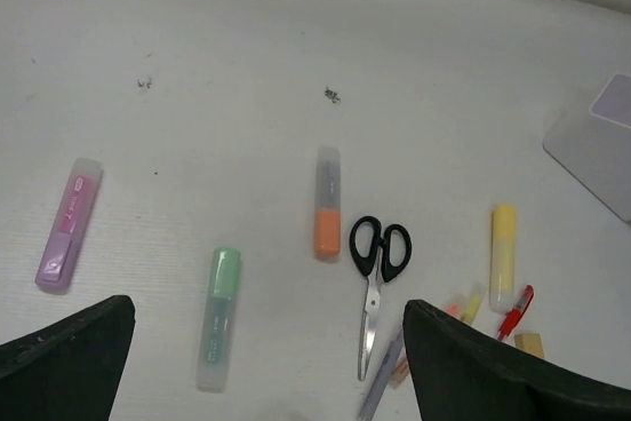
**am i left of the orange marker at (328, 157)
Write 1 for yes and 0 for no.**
1

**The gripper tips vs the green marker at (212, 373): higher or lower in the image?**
higher

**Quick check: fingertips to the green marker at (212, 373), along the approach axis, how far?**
about 7.2 cm

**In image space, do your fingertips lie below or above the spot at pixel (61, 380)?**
above

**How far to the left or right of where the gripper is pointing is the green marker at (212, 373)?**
5.1 cm to the left

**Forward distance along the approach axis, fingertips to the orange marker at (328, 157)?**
about 29.2 cm

